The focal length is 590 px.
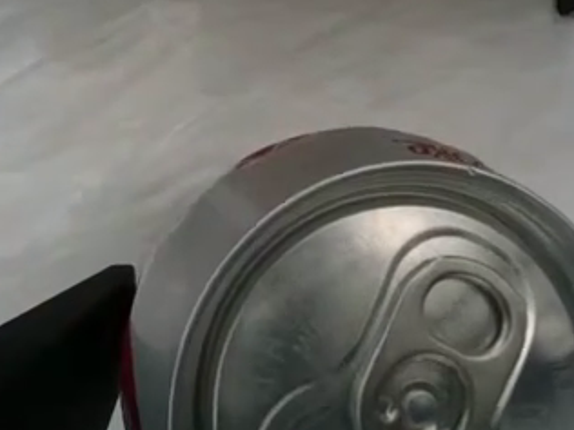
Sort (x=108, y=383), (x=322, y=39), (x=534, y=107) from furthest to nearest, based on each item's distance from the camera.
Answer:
1. (x=534, y=107)
2. (x=322, y=39)
3. (x=108, y=383)

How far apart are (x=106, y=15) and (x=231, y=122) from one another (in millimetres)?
50

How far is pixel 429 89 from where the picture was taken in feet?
0.671

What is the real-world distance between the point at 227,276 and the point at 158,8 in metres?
0.135

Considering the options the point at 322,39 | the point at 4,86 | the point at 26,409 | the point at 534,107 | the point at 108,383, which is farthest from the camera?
the point at 534,107

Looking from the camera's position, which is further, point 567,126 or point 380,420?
point 567,126

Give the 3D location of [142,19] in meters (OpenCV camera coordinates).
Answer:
(-0.045, -0.061, 0.177)

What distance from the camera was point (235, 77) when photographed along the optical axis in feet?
0.608

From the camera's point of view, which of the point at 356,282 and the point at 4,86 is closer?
the point at 356,282

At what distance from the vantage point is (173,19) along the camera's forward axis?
18.0 centimetres

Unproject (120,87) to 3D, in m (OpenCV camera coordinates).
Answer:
(-0.051, -0.039, 0.175)

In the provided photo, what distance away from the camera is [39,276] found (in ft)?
0.556

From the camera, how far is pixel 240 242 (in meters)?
0.069

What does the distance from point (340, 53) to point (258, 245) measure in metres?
0.140

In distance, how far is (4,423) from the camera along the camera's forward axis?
0.063m

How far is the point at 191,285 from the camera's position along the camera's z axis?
72 mm

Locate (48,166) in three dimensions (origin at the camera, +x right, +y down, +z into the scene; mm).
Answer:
(-71, -14, 170)

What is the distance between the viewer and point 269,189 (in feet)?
0.242

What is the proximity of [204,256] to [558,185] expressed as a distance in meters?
0.184

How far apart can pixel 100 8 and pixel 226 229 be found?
12.9 cm

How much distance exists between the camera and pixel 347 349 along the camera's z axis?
70 mm

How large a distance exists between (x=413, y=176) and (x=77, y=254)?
12.8 centimetres
